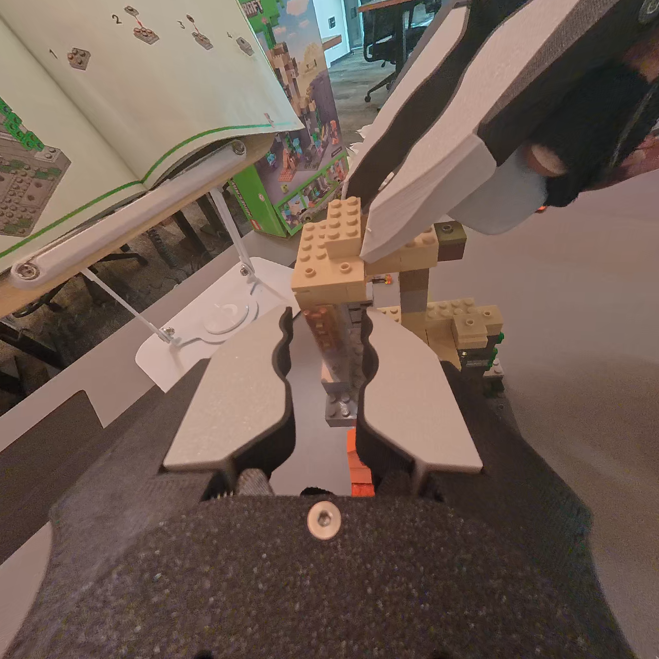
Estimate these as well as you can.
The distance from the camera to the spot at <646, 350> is 23.1 centimeters.
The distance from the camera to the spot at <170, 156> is 20.9 centimeters.
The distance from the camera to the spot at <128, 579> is 4.2 centimeters.
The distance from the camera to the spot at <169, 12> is 20.9 centimeters.
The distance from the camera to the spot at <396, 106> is 12.2 centimeters.
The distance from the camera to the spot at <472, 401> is 7.9 centimeters.
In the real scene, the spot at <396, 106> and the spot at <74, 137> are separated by 22.6 centimeters, point to point.
